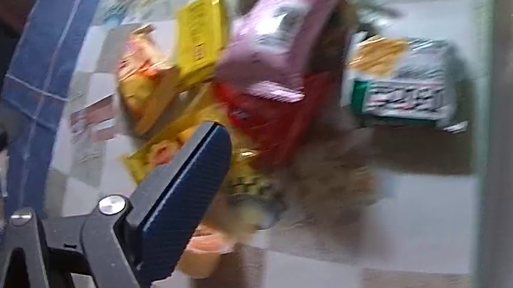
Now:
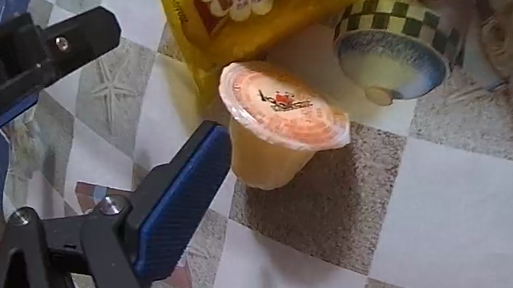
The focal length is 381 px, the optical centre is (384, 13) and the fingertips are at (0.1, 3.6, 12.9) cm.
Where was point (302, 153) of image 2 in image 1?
[213, 258]
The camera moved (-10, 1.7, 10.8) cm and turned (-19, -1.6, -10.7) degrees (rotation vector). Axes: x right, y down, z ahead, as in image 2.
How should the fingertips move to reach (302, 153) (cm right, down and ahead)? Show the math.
Match in image 1: (213, 258)
Lens distortion: too large to triangulate
Estimated depth ≈ 11.0 cm
Right of the camera ≈ -2.5 cm
Down from the camera ≈ 4.3 cm
From the fingertips = (right, down, depth) - fingertips = (-2.5, 4.3, 11.0) - (0.1, 3.6, 12.9) = (-2.6, 0.7, -1.9) cm
Between the fingers? maybe
